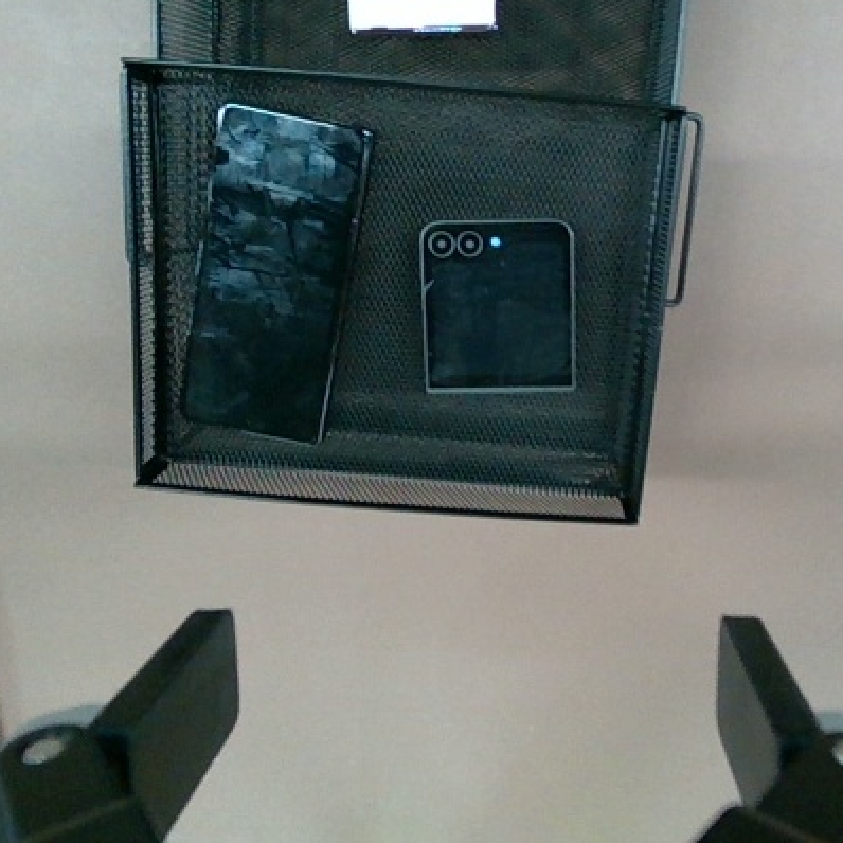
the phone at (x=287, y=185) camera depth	0.405 meters
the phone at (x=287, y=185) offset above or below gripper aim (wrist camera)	0.106 meters up
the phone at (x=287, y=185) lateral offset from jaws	0.112 meters to the left
